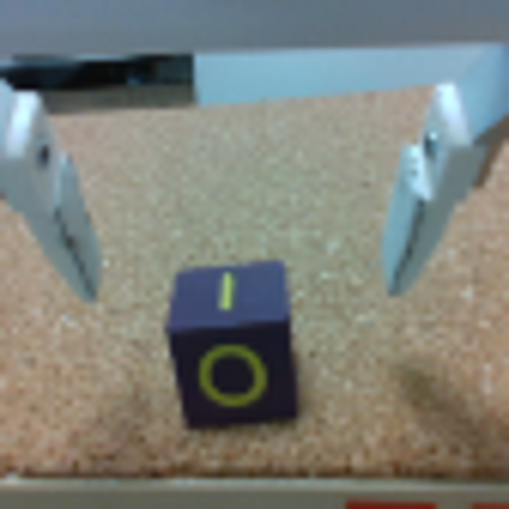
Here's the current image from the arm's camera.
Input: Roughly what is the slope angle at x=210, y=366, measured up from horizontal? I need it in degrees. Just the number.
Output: 88
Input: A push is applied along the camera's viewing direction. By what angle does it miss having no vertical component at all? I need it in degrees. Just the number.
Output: 27
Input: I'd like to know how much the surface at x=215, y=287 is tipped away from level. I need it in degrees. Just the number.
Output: 1
